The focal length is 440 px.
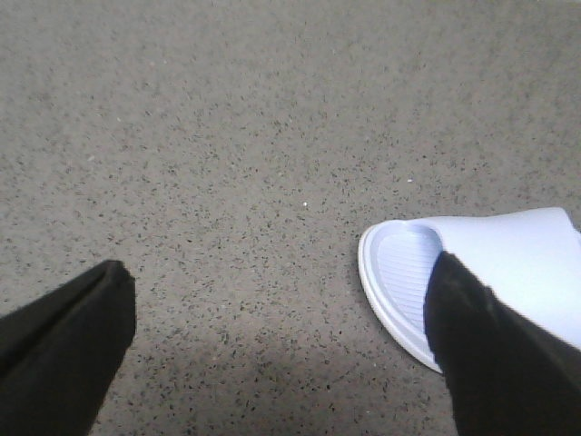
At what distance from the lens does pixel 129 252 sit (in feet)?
0.972

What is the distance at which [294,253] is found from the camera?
30.5 centimetres

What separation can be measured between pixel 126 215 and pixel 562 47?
0.464m

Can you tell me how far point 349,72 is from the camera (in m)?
0.424

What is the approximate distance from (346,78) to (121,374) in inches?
12.05

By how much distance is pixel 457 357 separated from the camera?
0.094m

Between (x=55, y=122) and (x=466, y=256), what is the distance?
0.321m

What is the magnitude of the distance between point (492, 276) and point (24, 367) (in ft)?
0.796

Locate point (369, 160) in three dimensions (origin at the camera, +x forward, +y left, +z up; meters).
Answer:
(0.359, -0.063, 0.030)

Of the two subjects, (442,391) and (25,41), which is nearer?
(442,391)

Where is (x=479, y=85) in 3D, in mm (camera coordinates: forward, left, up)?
(424, -178, 106)

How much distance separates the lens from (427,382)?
0.861 ft

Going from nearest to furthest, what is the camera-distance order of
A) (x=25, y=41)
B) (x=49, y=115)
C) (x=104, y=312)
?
1. (x=104, y=312)
2. (x=49, y=115)
3. (x=25, y=41)

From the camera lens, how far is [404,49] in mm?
452

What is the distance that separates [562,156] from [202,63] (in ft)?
1.068

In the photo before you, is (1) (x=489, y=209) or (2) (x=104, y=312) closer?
(2) (x=104, y=312)

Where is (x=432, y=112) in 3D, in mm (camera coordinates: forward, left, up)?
(398, -126, 76)

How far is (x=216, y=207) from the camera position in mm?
322

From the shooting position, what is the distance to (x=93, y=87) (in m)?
0.387

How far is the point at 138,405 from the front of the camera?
244 mm

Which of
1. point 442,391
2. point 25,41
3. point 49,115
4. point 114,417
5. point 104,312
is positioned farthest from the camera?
point 25,41

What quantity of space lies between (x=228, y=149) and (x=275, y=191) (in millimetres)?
55

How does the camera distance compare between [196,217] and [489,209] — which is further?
[489,209]
